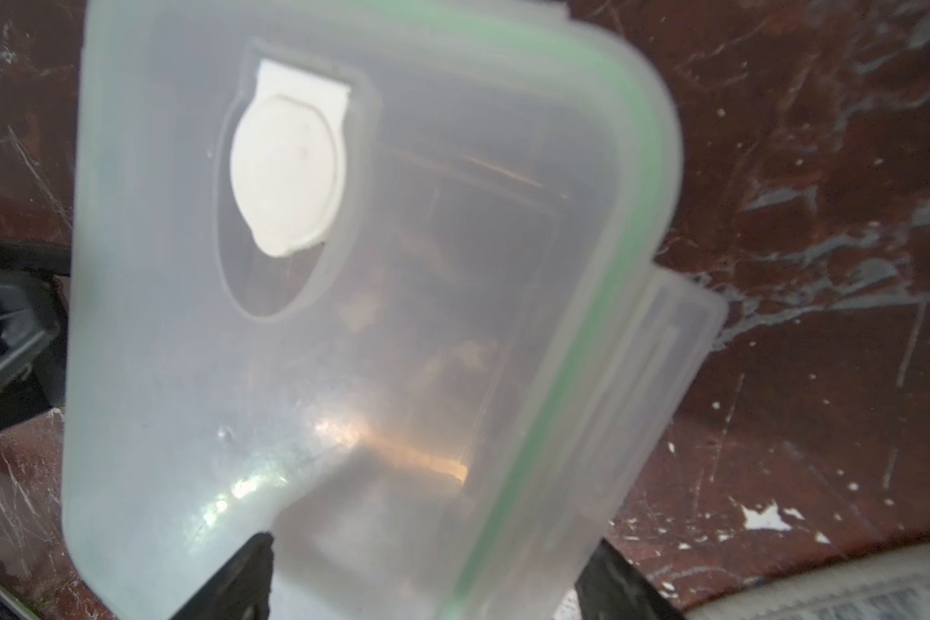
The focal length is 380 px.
[request] The grey cloth at (x=840, y=600), left of the hand or right of it? Tell me briefly.
[reply] I'd say right.
[request] Would you say the end effector should go up or down, in its camera view, to point directly at the grey cloth at (x=840, y=600)? Tell me briefly.
[reply] Camera frame says down.
